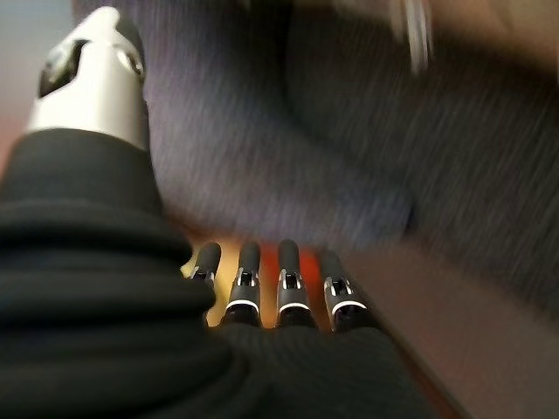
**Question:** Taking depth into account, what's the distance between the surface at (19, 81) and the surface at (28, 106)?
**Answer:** 2.1 in

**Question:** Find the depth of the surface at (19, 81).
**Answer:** 24.7 in

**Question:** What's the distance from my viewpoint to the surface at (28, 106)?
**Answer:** 25.6 in

